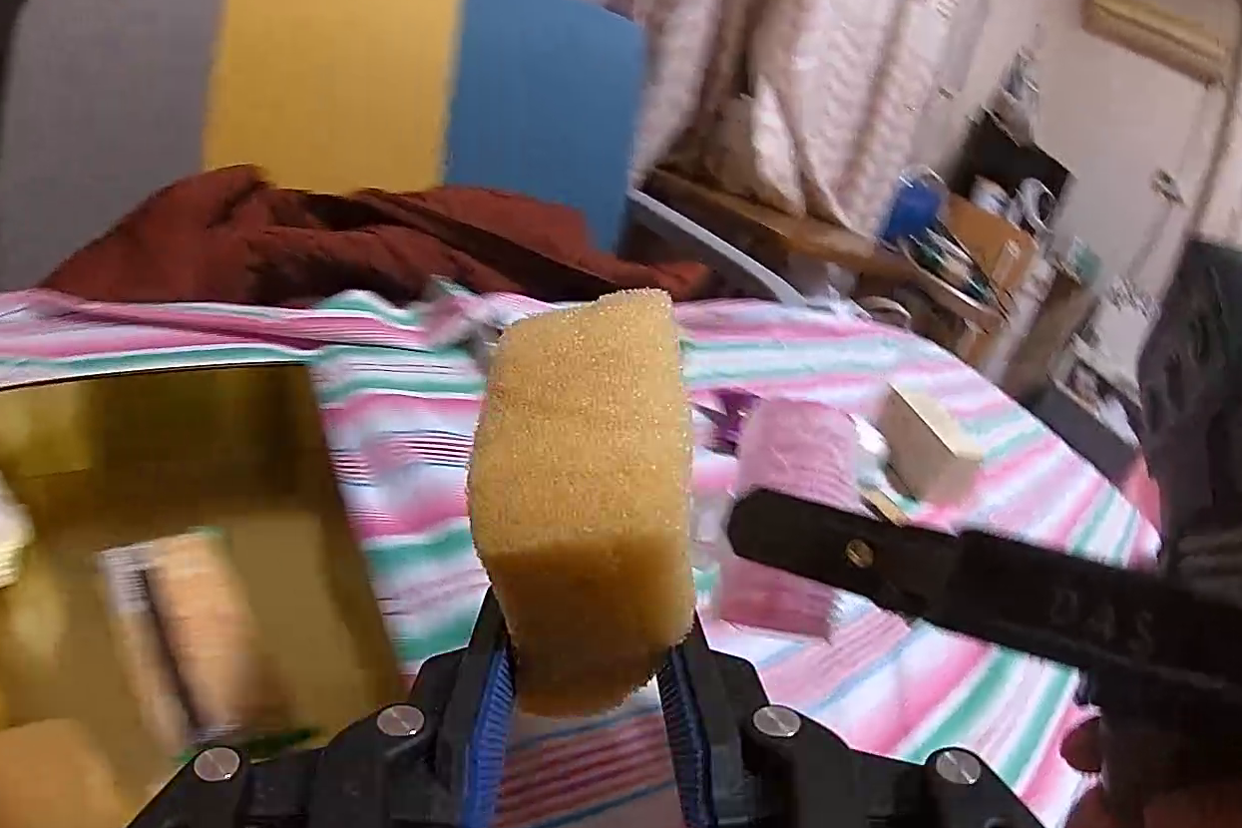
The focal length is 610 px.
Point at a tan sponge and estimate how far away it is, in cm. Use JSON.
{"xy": [586, 448], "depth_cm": 9.9}
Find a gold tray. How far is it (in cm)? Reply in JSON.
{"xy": [114, 457], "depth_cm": 23.7}
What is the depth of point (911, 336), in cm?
80.4
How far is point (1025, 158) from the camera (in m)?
1.856
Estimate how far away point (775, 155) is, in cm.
118.9
